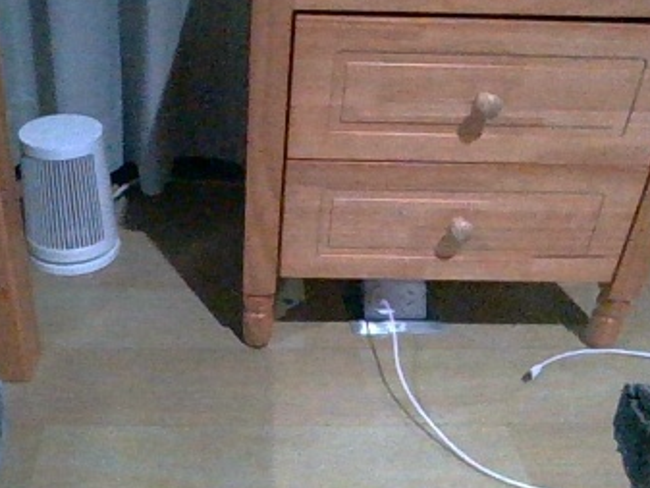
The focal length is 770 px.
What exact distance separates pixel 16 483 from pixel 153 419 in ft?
0.517

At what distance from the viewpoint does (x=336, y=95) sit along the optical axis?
75.8 centimetres

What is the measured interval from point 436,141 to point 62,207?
50.6 centimetres

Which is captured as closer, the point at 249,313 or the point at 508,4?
the point at 508,4

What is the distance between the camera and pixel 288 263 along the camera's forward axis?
2.824ft

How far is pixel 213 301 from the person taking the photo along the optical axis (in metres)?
1.023

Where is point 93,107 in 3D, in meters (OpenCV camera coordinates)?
(-0.344, -0.204, 1.114)

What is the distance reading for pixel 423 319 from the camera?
102.0cm

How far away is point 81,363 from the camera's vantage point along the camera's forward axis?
0.898m

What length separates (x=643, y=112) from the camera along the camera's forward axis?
31.39 inches

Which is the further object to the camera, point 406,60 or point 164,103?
point 164,103

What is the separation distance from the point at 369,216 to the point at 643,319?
0.453m

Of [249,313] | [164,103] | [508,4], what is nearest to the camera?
[508,4]

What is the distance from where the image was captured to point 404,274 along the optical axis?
2.893ft

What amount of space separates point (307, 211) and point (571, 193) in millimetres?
277

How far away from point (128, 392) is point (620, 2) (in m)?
0.642

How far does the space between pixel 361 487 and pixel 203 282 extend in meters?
0.401

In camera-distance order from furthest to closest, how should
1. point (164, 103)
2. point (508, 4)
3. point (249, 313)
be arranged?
point (164, 103) → point (249, 313) → point (508, 4)

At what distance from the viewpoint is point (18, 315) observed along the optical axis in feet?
2.599

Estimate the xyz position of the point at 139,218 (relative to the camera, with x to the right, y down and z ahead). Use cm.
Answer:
(-29.4, -4.0, 119.7)

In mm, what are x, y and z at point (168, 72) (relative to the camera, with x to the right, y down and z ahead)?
(-229, -251, 1106)

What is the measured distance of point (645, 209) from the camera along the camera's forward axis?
0.855m
